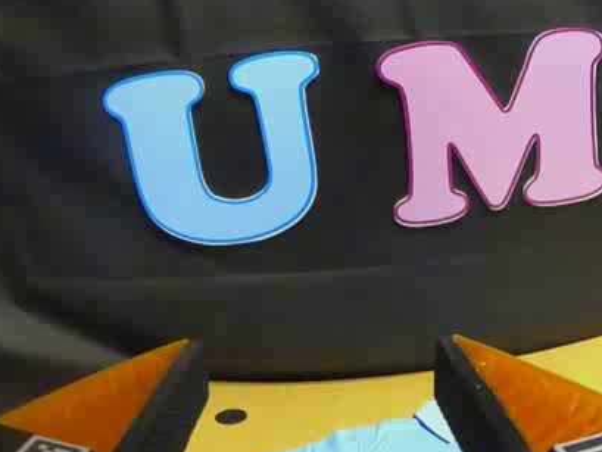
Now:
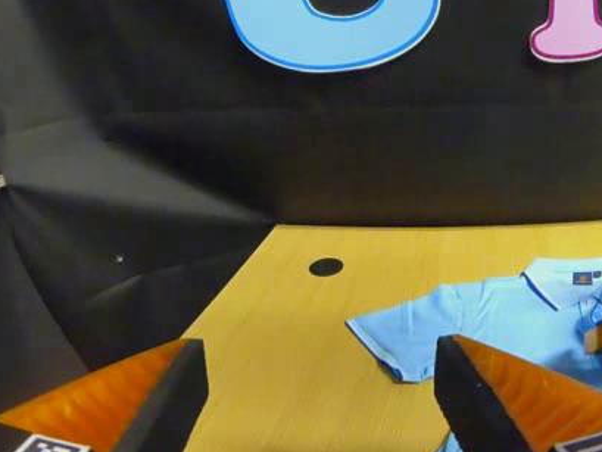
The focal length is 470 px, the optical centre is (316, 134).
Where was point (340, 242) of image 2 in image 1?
[244, 396]
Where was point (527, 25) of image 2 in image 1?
[391, 198]
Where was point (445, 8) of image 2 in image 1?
[321, 190]
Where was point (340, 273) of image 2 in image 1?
[244, 421]
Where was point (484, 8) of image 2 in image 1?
[357, 183]
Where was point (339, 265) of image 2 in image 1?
[243, 415]
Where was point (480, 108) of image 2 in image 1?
[358, 275]
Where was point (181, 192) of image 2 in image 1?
[92, 347]
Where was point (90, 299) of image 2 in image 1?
hidden
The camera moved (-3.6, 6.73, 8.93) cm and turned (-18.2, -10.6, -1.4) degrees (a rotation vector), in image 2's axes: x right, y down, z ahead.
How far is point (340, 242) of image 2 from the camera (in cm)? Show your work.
In image 1: (244, 396)
Lens distortion: too large to triangulate
Depth by eye ≈ 76.6 cm
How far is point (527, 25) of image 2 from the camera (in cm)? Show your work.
In image 1: (391, 198)
Lens distortion: too large to triangulate
Depth by eye ≈ 57.2 cm
